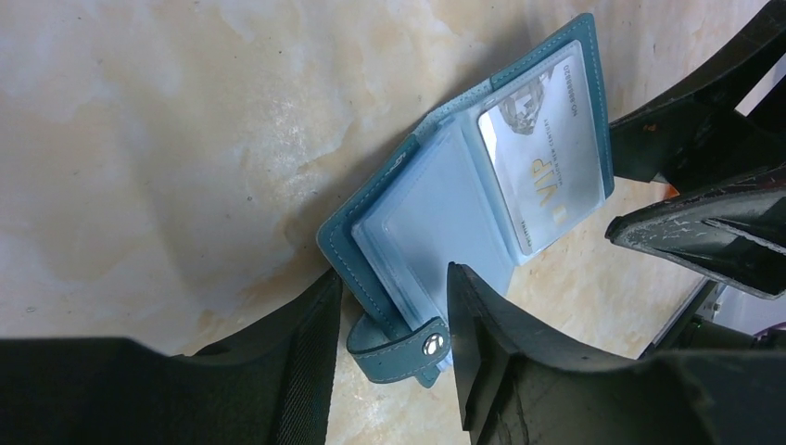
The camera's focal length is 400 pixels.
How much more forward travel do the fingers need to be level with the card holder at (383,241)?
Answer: 6 mm ahead.
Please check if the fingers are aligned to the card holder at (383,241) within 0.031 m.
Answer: yes
